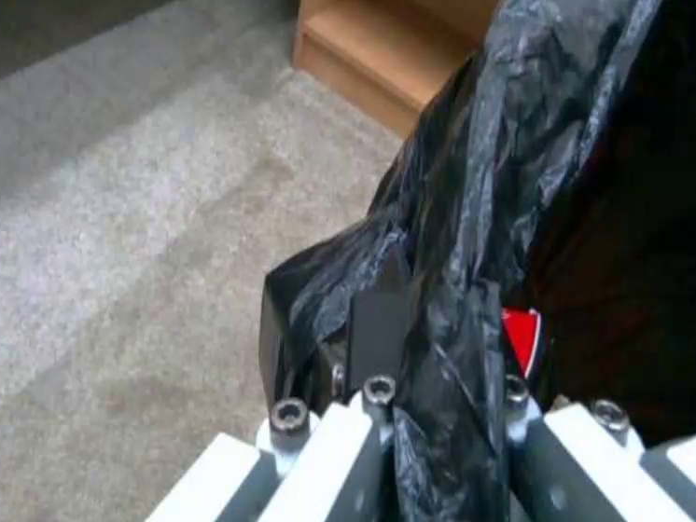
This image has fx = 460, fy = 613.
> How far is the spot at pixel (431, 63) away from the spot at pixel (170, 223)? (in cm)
The estimated distance from the spot at pixel (170, 223) to the spot at pixel (431, 63) is 52 cm.
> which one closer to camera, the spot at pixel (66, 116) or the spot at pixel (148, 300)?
The spot at pixel (66, 116) and the spot at pixel (148, 300) differ in depth, and the closer of them is the spot at pixel (148, 300).
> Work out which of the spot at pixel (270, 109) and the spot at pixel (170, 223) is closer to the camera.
Of the spot at pixel (270, 109) and the spot at pixel (170, 223), the camera is closer to the spot at pixel (170, 223).
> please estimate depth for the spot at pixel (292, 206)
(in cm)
By my estimate, the spot at pixel (292, 206) is 64 cm from the camera.
